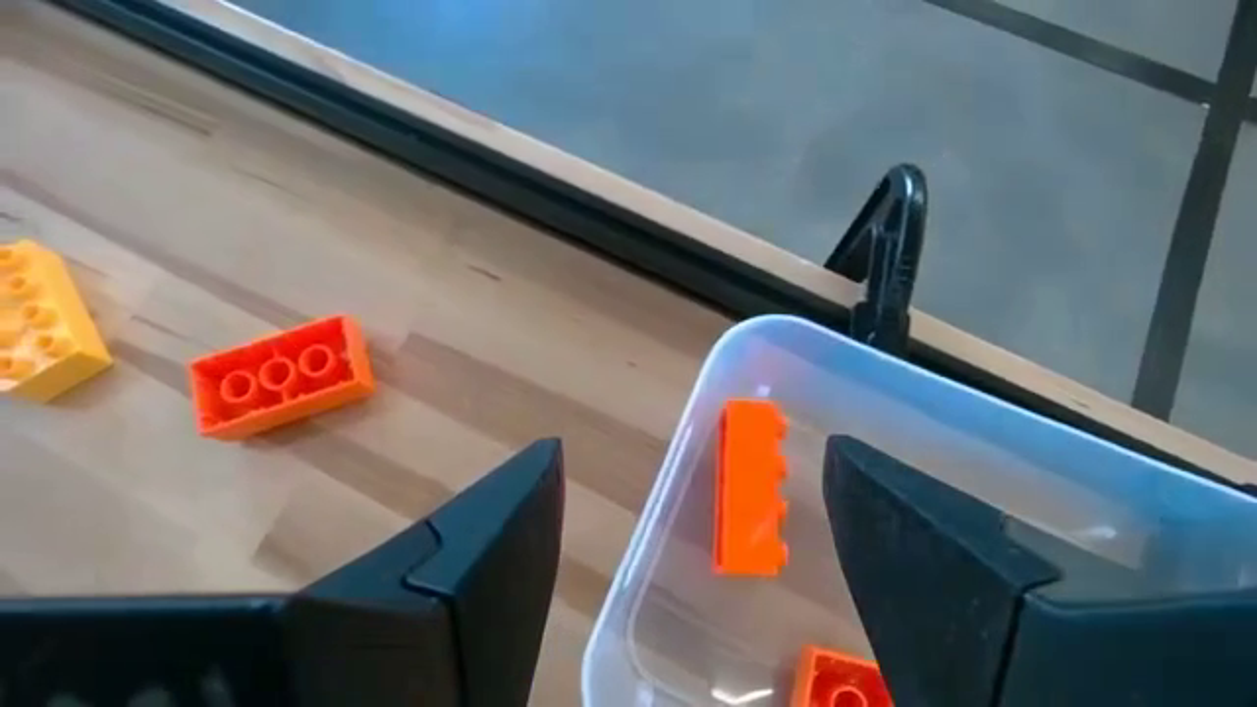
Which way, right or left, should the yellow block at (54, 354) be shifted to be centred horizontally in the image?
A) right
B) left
A)
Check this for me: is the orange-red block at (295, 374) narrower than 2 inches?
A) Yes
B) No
A)
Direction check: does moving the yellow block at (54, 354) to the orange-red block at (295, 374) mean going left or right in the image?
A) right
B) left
A)
